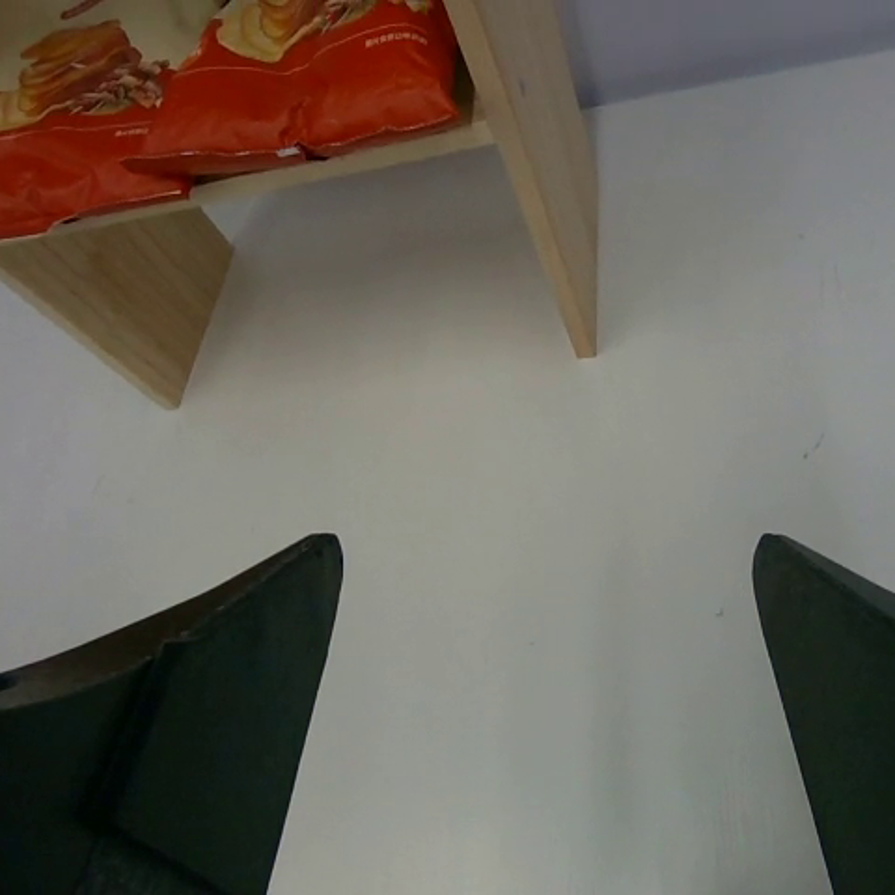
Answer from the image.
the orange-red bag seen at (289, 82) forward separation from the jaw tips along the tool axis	31.5 cm
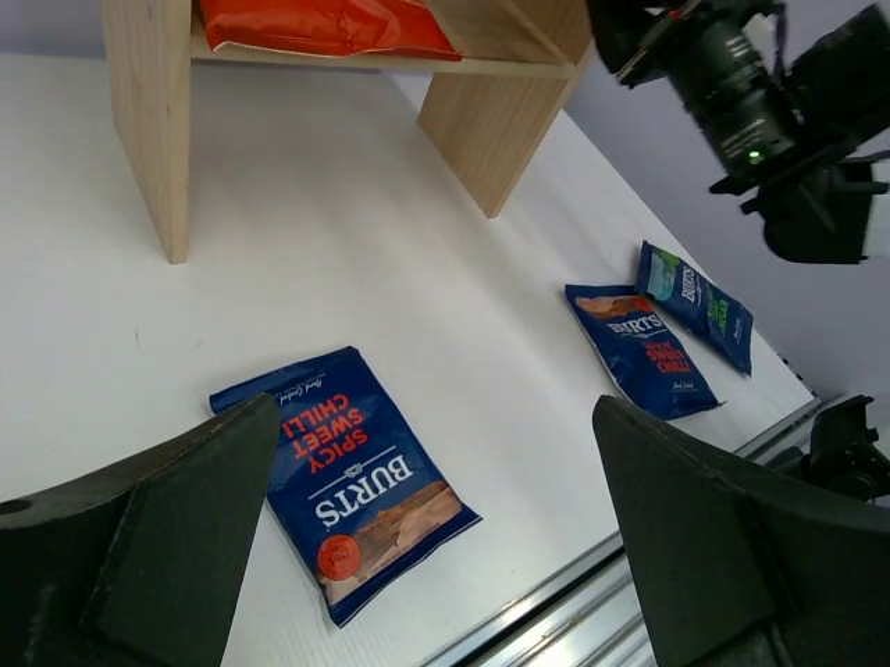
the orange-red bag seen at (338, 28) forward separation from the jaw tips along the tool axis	31.5 cm
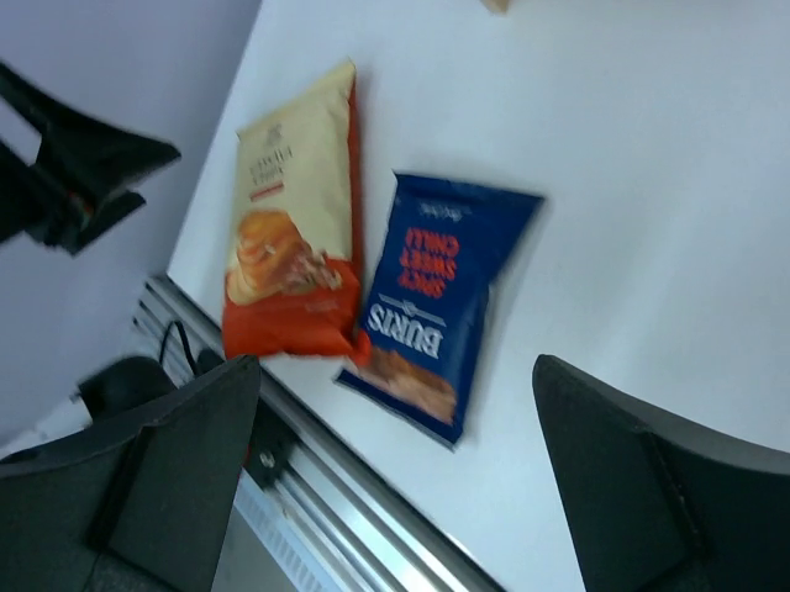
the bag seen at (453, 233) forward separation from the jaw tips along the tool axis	19.4 cm
